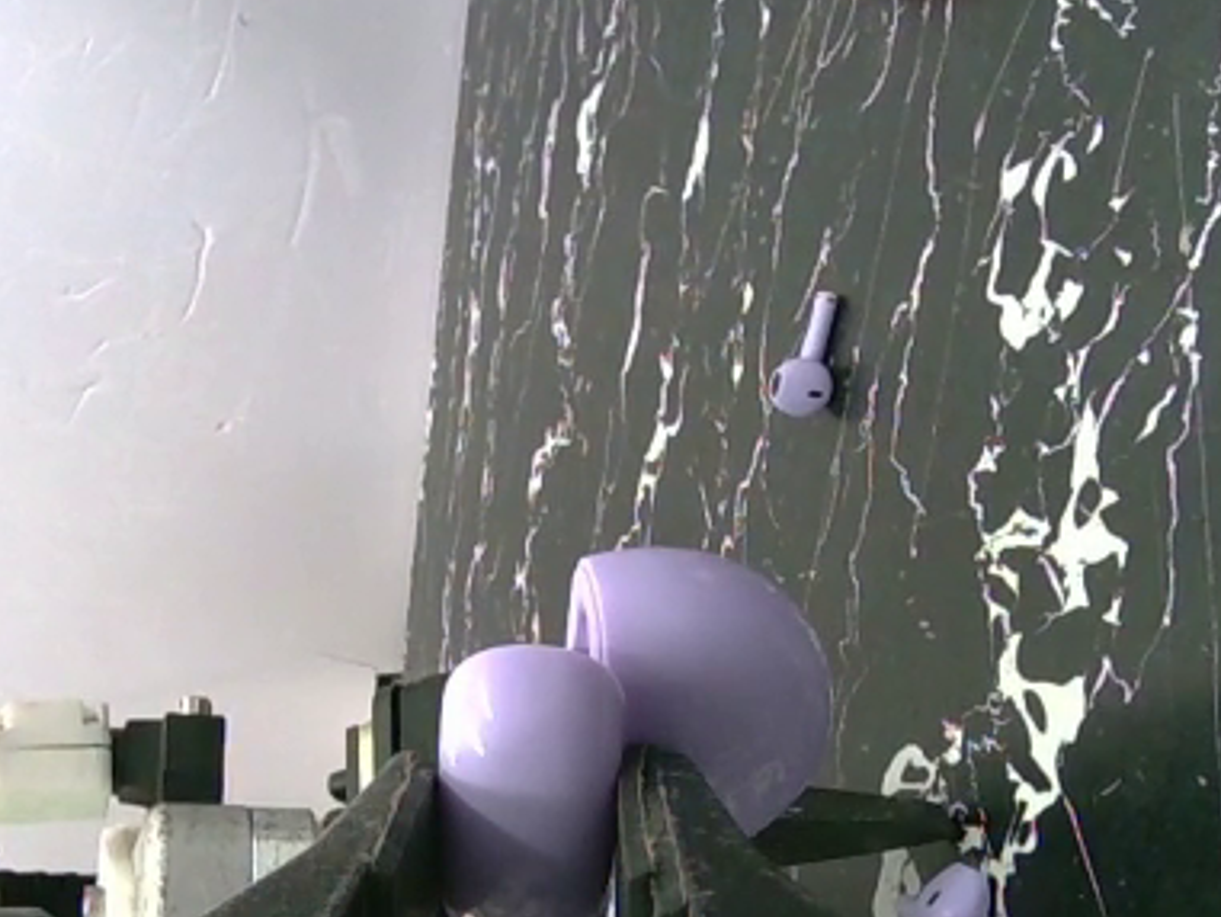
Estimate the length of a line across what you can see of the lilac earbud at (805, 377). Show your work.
Actual size ≈ 2.6 cm
Edges: (788, 411), (835, 323)
Size in pixels = sqrt((835 - 788)^2 + (411 - 323)^2) = 100 px
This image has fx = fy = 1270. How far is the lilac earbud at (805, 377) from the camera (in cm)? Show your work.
Distance = focal length * actual size / size in pixels = 1270 * 2.6 / 100 = 33.0 cm
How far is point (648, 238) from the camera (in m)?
0.460
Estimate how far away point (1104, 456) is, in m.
0.238
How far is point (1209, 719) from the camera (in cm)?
21.2
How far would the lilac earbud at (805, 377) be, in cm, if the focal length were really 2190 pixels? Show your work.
Distance = focal length * actual size / size in pixels = 2190 * 2.6 / 100 = 56.9 cm
